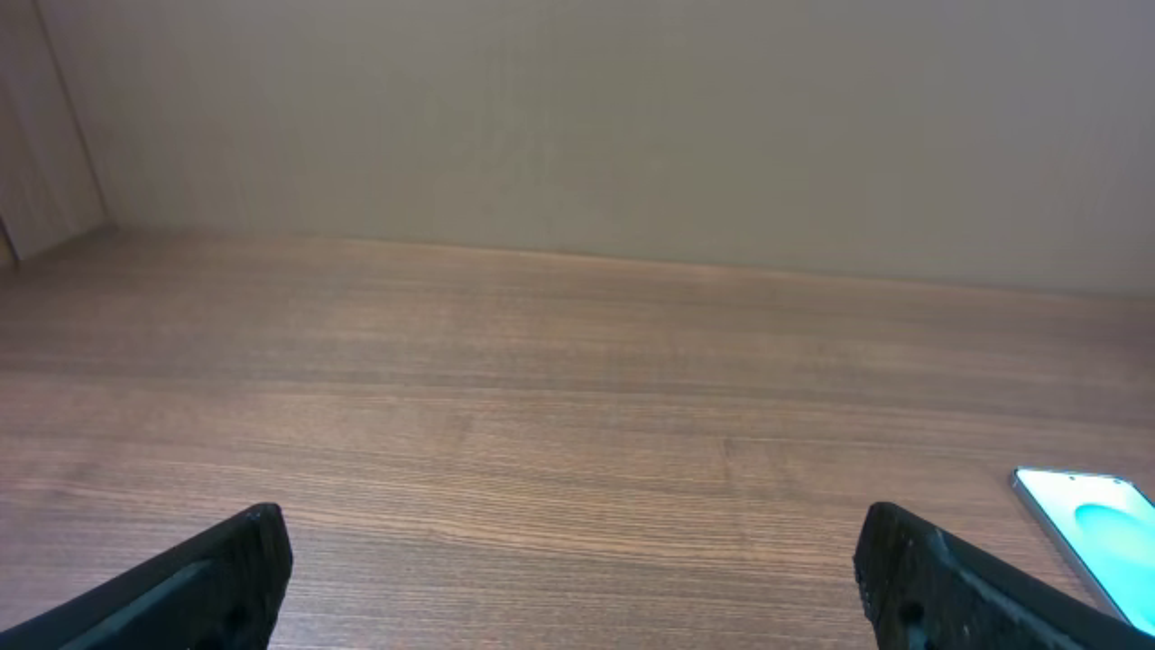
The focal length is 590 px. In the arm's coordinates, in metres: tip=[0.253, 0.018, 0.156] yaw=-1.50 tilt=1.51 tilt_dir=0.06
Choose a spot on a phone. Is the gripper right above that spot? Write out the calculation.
Phone: at (1092, 508)
Going straight down, the gripper lands: below the picture
Gap right in the picture: about 0.309 m
Gap up in the picture: about 0.172 m
Picture right, in the arm's axes = (cos(yaw), sin(yaw)) = (cos(-1.50), sin(-1.50)) = (0.071, -0.997)
Picture up, in the arm's axes = (-sin(yaw), cos(yaw)) = (0.997, 0.071)
Move = gap right * picture right + gap up * picture up = 0.309 * (0.071, -0.997) + 0.172 * (0.997, 0.071) = (0.193, -0.296) m
Target = tip + move = (0.253, 0.018) + (0.193, -0.296) = (0.446, -0.278) m
Distance to move = sqrt(0.193^2 + (-0.296)^2) = 0.353 m
Lined up (within 0.02 m)? 0.353 >= 0.02, so no
